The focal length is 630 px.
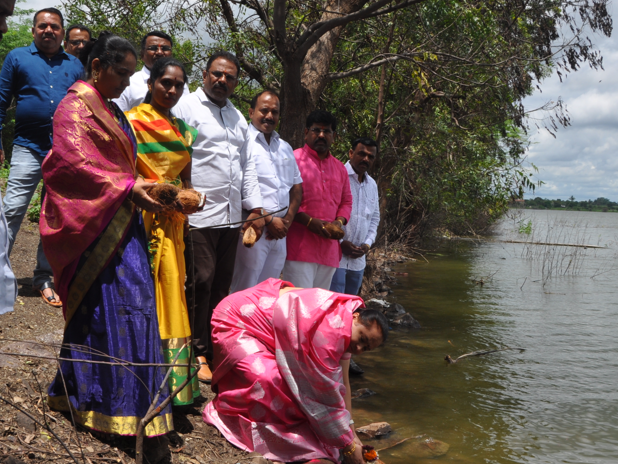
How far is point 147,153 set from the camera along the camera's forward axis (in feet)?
11.5

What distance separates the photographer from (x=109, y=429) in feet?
9.48

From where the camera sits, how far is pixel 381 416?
4.74m

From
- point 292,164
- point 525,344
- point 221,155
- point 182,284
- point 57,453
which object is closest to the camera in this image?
point 57,453

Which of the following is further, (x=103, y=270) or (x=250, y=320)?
(x=250, y=320)

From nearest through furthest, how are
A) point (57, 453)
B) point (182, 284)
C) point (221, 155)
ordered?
1. point (57, 453)
2. point (182, 284)
3. point (221, 155)

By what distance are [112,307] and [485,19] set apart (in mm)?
5874

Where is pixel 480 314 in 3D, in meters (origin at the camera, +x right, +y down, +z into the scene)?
(2.62, 1.26, 9.91)

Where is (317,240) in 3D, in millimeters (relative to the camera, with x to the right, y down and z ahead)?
(72, 76, 5473)

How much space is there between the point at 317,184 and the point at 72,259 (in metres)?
2.95

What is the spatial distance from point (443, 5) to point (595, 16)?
527 centimetres

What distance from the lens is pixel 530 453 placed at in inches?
173

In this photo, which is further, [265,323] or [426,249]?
[426,249]

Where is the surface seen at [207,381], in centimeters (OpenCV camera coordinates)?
(-69, 101, 419)

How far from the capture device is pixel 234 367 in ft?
11.9

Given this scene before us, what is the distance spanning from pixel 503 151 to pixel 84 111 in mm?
12262

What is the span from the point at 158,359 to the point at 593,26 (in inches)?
427

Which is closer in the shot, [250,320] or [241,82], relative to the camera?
[250,320]

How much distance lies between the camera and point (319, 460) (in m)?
3.46

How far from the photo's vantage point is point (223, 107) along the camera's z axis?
448 centimetres

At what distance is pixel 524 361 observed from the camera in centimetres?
707

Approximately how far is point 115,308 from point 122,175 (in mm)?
637

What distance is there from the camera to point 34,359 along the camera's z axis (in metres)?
3.57
